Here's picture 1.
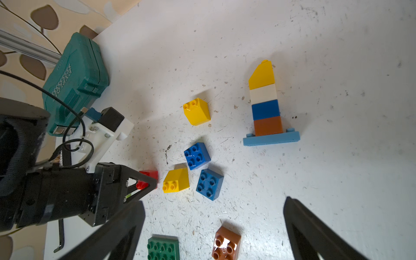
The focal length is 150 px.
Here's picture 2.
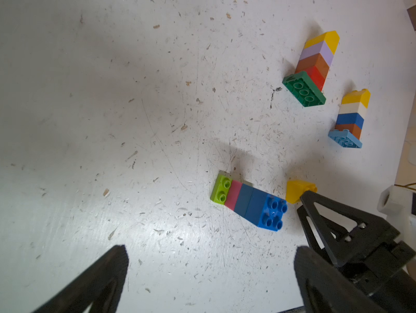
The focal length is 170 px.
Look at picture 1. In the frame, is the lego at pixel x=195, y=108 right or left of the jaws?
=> left
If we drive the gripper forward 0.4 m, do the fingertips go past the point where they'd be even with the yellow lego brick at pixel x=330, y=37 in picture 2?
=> Yes
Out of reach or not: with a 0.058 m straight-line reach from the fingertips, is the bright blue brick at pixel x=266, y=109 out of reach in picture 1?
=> Yes
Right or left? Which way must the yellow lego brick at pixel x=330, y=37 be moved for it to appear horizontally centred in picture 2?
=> left
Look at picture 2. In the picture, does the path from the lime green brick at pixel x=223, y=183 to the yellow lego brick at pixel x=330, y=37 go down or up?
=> up
